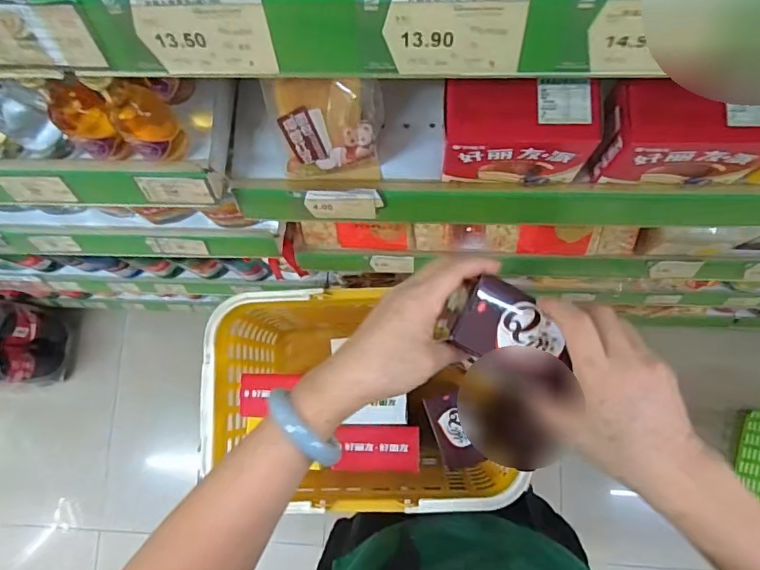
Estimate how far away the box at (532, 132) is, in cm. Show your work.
Opposite edges: (443, 132), (603, 132)
True size: about 12.1 cm
Apparent size = 603 - 443 = 160 px
Focal length: about 510 px
Depth = focal length * true size / apparent size = 510 * 12.1 / 160 = 38.6 cm
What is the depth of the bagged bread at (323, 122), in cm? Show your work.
Opposite edges: (267, 112), (384, 112)
True size: about 9.3 cm
Apparent size = 384 - 267 = 117 px
Depth = focal length * true size / apparent size = 510 * 9.3 / 117 = 40.5 cm
